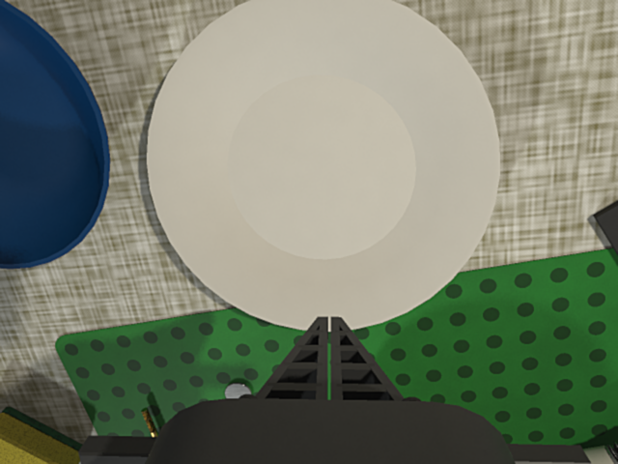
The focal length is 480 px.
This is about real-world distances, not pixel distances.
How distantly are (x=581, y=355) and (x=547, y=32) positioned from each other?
0.20m

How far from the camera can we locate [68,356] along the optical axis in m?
0.35

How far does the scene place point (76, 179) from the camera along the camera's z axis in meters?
0.29

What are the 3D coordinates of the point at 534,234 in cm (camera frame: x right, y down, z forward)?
(13.1, 0.1, 28.1)

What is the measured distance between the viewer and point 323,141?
26.7cm

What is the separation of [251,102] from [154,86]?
5.6cm

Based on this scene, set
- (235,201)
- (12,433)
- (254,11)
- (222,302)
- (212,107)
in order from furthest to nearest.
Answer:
1. (12,433)
2. (222,302)
3. (235,201)
4. (212,107)
5. (254,11)

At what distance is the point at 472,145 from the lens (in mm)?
248

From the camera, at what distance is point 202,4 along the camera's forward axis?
0.823 feet

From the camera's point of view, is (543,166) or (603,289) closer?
(543,166)

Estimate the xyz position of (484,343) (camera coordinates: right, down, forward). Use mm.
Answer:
(113, 72, 310)

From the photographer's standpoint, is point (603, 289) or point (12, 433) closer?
point (603, 289)

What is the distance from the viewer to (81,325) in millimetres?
336

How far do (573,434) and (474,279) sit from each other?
140 millimetres

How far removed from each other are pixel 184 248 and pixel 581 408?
11.00 inches

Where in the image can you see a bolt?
[150, 422]

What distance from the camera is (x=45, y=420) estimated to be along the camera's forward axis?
373 millimetres

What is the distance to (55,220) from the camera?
28.7cm

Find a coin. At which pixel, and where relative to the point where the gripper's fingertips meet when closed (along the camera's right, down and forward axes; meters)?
(237, 390), offset (-0.058, 0.079, 0.174)

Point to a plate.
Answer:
(323, 159)
